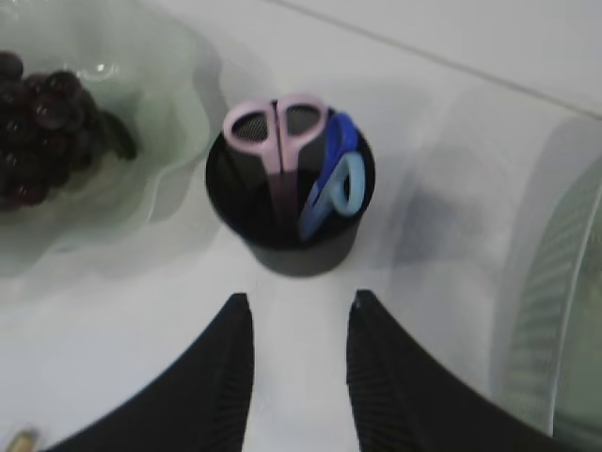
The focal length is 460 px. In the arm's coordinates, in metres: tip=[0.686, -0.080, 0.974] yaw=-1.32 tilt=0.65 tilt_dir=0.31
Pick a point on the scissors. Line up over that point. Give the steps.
Scissors: pixel (278, 151)
Where the gripper would land: (305, 308)
Offset right in the picture ≈ -0.012 m
Offset up in the picture ≈ 0.081 m
Picture right, in the arm's axes = (cos(yaw), sin(yaw)) = (cos(-1.32), sin(-1.32)) = (0.248, -0.969)
Picture up, in the arm's axes = (-sin(yaw), cos(yaw)) = (0.969, 0.248)
Move = offset right * picture right + offset up * picture up = -0.012 * (0.248, -0.969) + 0.081 * (0.969, 0.248) = (0.076, 0.032) m
New position = tip + move = (0.686, -0.080) + (0.076, 0.032) = (0.762, -0.048) m
Distance to move = sqrt(0.076^2 + 0.032^2) = 0.082 m
Lined up before moving (within 0.02 m)? 0.082 >= 0.02, so no
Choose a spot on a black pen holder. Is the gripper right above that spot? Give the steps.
Black pen holder: pixel (235, 174)
Where the gripper would land: (305, 308)
Offset right in the picture ≈ -0.036 m
Offset up in the picture ≈ 0.071 m
Picture right, in the arm's axes = (cos(yaw), sin(yaw)) = (cos(-1.32), sin(-1.32)) = (0.248, -0.969)
Picture up, in the arm's axes = (-sin(yaw), cos(yaw)) = (0.969, 0.248)
Move = offset right * picture right + offset up * picture up = -0.036 * (0.248, -0.969) + 0.071 * (0.969, 0.248) = (0.060, 0.052) m
New position = tip + move = (0.686, -0.080) + (0.060, 0.052) = (0.746, -0.028) m
Distance to move = sqrt(0.060^2 + 0.052^2) = 0.079 m
Lined up (within 0.02 m)? 0.079 >= 0.02, so no
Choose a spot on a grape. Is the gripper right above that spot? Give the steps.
Grape: pixel (51, 112)
Where the gripper would land: (305, 308)
Offset right in the picture ≈ -0.134 m
Offset up in the picture ≈ 0.105 m
Picture right, in the arm's axes = (cos(yaw), sin(yaw)) = (cos(-1.32), sin(-1.32)) = (0.248, -0.969)
Picture up, in the arm's axes = (-sin(yaw), cos(yaw)) = (0.969, 0.248)
Move = offset right * picture right + offset up * picture up = -0.134 * (0.248, -0.969) + 0.105 * (0.969, 0.248) = (0.069, 0.156) m
New position = tip + move = (0.686, -0.080) + (0.069, 0.156) = (0.755, 0.076) m
Distance to move = sqrt(0.069^2 + 0.156^2) = 0.171 m
Lined up (within 0.02 m)? 0.171 >= 0.02, so no
